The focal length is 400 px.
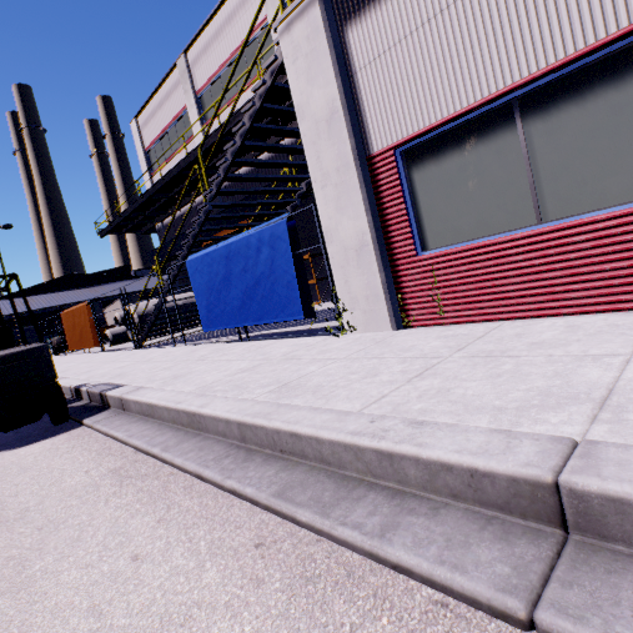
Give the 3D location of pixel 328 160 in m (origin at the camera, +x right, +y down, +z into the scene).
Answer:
(0.18, -2.37, 5.94)

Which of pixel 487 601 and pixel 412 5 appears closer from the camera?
pixel 487 601

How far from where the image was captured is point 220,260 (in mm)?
8773

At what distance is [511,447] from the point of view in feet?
5.73

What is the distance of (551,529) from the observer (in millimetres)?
1539

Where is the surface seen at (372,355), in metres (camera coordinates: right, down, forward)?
(0.58, 0.39, 4.21)

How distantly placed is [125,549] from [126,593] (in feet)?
1.26

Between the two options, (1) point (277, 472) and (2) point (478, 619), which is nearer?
(2) point (478, 619)

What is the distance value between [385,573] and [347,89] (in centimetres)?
585

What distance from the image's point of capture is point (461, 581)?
4.63 ft

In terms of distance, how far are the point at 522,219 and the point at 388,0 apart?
3.27 metres

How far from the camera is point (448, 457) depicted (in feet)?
5.92

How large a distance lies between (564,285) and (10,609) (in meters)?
5.09

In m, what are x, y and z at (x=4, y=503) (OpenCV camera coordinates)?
(-2.48, 1.48, 3.20)

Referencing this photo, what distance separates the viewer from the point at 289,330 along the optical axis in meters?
9.62

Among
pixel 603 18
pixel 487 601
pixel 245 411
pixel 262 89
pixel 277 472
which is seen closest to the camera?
pixel 487 601

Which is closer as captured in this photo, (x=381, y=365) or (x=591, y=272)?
(x=381, y=365)

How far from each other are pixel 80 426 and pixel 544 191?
6.31 m

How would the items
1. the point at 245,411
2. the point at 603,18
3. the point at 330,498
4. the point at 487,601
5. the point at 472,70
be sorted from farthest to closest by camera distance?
the point at 472,70, the point at 603,18, the point at 245,411, the point at 330,498, the point at 487,601

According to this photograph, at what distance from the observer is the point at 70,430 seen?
5.14 metres

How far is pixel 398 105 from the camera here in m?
5.19

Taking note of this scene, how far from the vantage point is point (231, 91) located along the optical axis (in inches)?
783

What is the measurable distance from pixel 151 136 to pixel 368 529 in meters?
30.5
